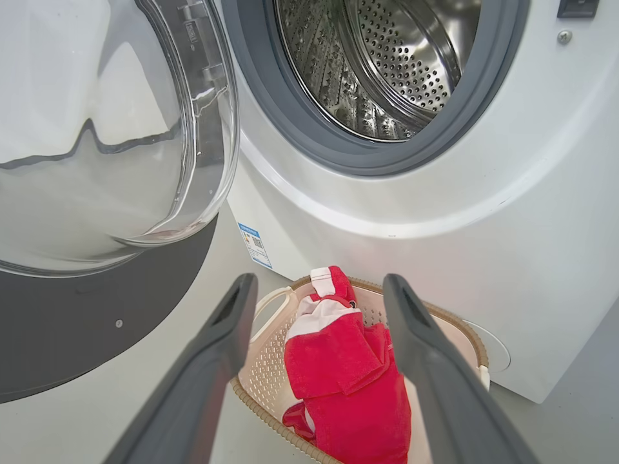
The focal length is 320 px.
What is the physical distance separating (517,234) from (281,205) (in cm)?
33.5

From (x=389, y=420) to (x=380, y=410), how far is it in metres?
0.015

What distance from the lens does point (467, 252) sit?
0.336m

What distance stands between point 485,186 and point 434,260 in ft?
0.357

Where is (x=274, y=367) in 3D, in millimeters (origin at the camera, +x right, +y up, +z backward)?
(-52, -200, -465)

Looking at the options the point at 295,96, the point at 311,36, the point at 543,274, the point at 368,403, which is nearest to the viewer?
the point at 543,274

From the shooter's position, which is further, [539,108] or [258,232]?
[258,232]

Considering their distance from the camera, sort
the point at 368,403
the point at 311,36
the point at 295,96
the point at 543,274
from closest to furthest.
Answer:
the point at 543,274 → the point at 368,403 → the point at 295,96 → the point at 311,36

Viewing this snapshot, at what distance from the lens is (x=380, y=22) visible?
1.918 feet

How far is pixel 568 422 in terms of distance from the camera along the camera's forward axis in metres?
0.397

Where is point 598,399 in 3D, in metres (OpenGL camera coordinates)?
(0.392, -0.228, -0.411)

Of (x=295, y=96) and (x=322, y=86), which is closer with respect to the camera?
(x=295, y=96)

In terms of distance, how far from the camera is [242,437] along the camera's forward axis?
45.4cm

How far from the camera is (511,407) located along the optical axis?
1.384ft

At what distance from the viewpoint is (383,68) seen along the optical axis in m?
0.624

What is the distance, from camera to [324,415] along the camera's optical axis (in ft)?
1.207

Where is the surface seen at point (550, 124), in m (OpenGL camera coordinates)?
(0.186, 0.083, -0.238)

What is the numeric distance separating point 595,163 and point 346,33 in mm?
518

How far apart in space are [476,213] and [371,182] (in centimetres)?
12.8

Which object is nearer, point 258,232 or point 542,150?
point 542,150

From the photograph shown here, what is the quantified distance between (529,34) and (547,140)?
0.259 feet

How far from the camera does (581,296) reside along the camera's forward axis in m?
0.282

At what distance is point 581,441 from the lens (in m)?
0.378
